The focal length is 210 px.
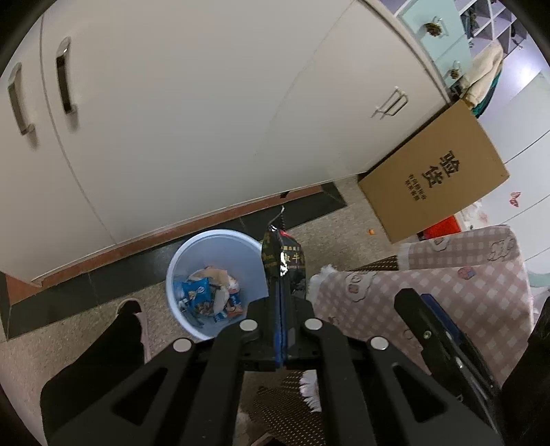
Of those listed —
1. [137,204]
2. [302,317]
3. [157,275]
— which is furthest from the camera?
[157,275]

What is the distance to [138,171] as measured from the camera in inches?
12.50

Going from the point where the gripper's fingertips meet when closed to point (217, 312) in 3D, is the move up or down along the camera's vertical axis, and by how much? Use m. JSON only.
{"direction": "down", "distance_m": 0.211}

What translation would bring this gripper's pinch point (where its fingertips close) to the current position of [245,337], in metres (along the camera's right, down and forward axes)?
(-0.012, 0.006, -0.058)

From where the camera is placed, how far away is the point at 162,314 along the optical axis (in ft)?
1.803

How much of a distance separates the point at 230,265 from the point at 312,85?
0.502 meters

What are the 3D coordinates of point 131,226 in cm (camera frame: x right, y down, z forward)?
(-38.6, -0.6, 46.7)

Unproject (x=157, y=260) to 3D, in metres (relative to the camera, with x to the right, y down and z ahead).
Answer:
(-0.389, 0.105, 0.611)

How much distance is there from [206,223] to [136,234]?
25.3 centimetres

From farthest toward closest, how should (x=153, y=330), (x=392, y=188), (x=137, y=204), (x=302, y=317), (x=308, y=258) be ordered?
(x=392, y=188)
(x=308, y=258)
(x=153, y=330)
(x=137, y=204)
(x=302, y=317)

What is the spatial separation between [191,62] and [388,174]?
113.7cm

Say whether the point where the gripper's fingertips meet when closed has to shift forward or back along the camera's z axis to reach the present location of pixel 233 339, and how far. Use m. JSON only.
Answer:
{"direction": "back", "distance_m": 0.061}

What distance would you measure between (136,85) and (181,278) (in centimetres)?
45.8

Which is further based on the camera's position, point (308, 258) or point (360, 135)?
point (308, 258)

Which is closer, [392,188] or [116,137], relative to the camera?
[116,137]

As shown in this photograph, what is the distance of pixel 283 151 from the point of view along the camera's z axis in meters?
0.532

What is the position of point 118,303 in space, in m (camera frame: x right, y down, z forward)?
(-0.495, 0.232, 0.494)

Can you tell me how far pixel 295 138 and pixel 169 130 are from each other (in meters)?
0.316

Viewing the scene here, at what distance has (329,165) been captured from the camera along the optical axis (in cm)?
79.4

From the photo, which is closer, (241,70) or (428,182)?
(241,70)

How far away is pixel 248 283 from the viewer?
0.587 metres

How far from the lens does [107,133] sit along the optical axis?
0.202 m

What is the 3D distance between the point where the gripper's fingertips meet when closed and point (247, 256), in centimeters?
39.5

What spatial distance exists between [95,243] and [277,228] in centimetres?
56.4

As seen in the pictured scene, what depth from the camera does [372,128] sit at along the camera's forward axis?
0.621 metres

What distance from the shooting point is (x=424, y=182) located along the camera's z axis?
0.887m

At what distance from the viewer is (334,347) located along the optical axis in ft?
0.214
